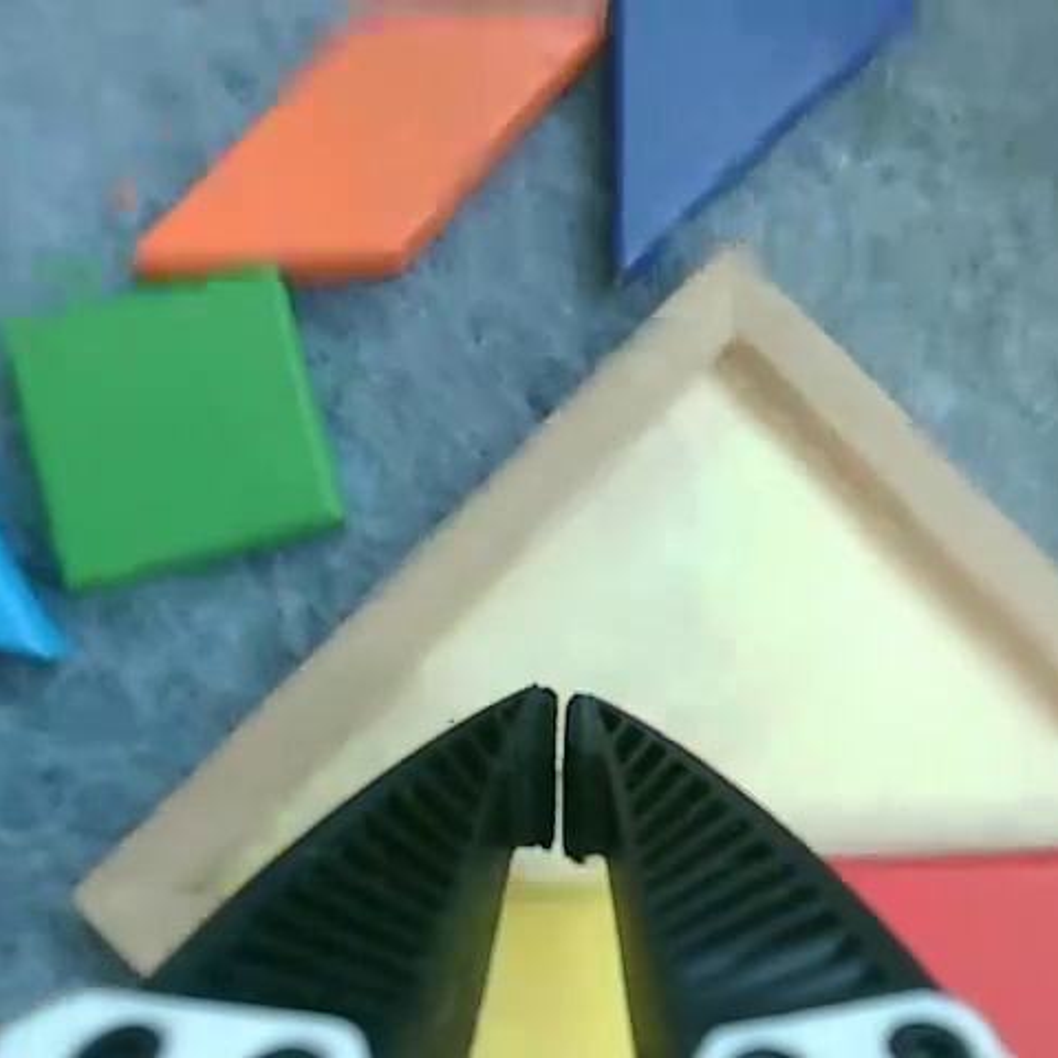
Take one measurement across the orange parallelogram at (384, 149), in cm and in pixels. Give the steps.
True size ≈ 2.7 cm
Edges: (303, 72), (450, 212)
Size in the image = sqrt((450 - 303)^2 + (212 - 72)^2) = 203 px
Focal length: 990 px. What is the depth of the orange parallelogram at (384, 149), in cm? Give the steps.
Depth = focal length * true size / size in the image = 990 * 2.7 / 203 = 13.2 cm
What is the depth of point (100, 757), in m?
0.128
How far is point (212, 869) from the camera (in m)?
0.121
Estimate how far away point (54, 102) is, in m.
0.136
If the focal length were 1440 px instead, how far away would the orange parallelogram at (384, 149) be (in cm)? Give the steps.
Depth = focal length * true size / size in the image = 1440 * 2.7 / 203 = 19.2 cm
